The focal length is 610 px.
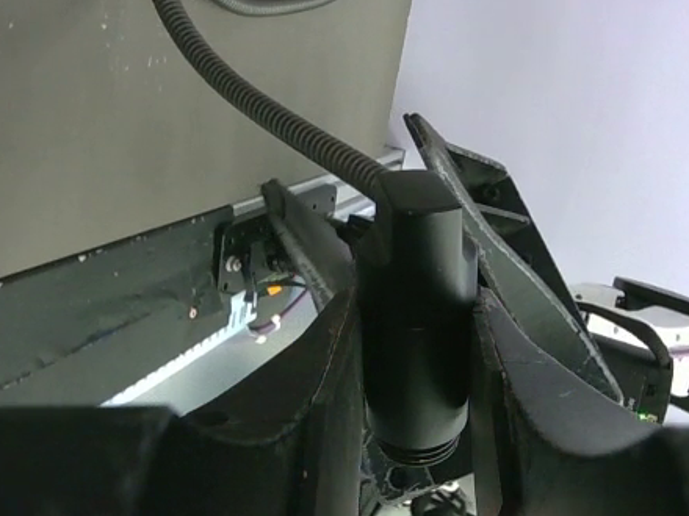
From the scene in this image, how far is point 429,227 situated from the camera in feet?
0.36

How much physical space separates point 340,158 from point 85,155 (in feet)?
0.82

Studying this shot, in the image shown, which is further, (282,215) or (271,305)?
(271,305)

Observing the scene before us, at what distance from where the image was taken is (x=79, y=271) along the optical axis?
391 millimetres

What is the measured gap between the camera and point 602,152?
71.3 cm

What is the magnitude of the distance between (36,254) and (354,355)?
11.97 inches

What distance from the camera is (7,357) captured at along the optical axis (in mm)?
362

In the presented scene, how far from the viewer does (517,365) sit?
0.307ft

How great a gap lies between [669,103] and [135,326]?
0.61 metres

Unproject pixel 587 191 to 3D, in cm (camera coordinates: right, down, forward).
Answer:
(30.4, -8.3, 73.4)

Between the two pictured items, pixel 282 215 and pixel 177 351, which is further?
pixel 177 351

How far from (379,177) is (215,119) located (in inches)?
14.40

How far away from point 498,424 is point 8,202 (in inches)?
12.85

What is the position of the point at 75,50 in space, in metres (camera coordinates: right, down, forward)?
(-0.143, -0.111, 0.337)

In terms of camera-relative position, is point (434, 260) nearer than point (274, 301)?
Yes

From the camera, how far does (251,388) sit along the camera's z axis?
0.09 m

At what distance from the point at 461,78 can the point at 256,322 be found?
1.322 feet

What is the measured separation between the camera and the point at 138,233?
16.91 inches

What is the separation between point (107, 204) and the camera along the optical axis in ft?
1.30

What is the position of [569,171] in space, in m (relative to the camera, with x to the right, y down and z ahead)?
(0.281, -0.108, 0.736)

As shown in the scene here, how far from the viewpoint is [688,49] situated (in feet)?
2.10

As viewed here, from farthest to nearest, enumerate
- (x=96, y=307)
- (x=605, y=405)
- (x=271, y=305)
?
(x=271, y=305) > (x=96, y=307) > (x=605, y=405)

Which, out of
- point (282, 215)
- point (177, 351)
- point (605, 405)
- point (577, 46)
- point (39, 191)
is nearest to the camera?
point (605, 405)
